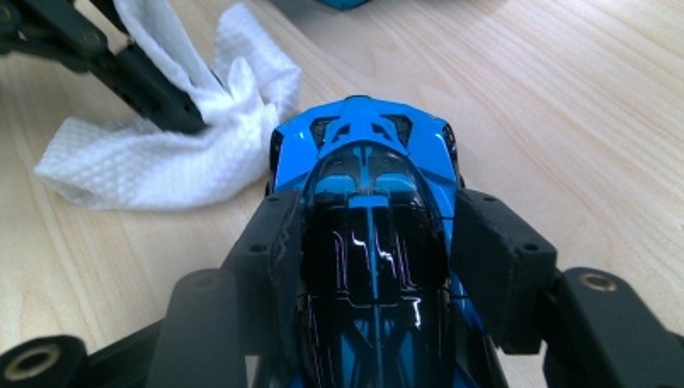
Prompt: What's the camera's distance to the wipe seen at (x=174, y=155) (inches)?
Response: about 5.6 in

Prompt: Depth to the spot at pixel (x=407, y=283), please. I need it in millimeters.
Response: about 94 mm

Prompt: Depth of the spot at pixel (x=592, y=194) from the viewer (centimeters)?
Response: about 14.4 cm

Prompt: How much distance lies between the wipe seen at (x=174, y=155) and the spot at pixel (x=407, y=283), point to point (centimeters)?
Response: about 10.2 cm

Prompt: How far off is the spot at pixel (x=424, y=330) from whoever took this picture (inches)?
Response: about 3.5 in

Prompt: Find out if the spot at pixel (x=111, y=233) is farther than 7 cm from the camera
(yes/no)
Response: yes

